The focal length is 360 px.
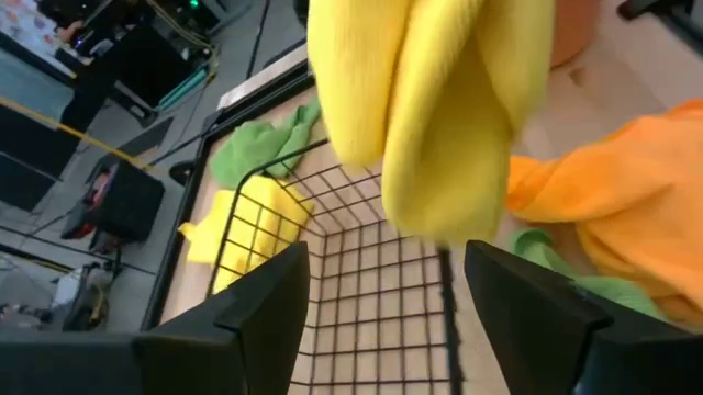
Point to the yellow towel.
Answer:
(433, 104)

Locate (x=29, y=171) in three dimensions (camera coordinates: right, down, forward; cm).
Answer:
(-402.7, -37.1, 435.9)

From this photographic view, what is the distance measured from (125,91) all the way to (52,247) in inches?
88.71

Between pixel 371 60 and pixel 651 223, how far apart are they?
0.246m

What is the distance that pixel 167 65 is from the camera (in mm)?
4583

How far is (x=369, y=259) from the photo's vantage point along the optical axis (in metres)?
0.410

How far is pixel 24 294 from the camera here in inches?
118.54

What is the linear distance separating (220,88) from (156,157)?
999 mm

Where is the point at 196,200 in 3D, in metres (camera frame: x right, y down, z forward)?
(-0.319, -0.003, 0.715)

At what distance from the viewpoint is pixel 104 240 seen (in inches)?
124.93

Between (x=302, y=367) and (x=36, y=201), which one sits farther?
(x=36, y=201)

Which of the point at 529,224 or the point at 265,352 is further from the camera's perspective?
the point at 529,224

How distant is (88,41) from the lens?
13.644ft

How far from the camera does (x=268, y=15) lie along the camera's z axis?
434.9cm

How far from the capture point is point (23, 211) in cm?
421.1

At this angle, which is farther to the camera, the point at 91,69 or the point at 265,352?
the point at 91,69

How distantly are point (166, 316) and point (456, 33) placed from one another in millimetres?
612

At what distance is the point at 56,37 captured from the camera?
405.2 cm
